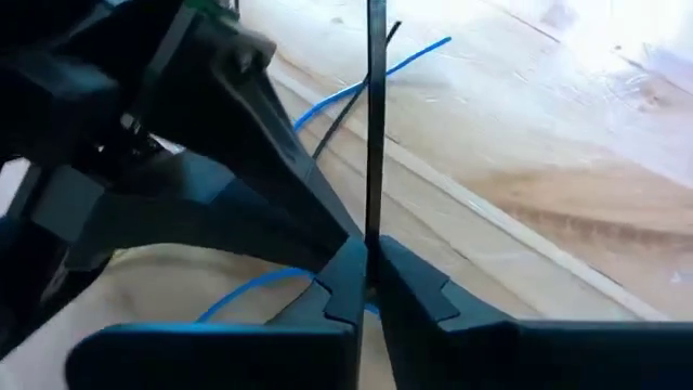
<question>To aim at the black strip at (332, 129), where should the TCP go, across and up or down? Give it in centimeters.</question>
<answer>1.6 to the left and 2.7 up</answer>
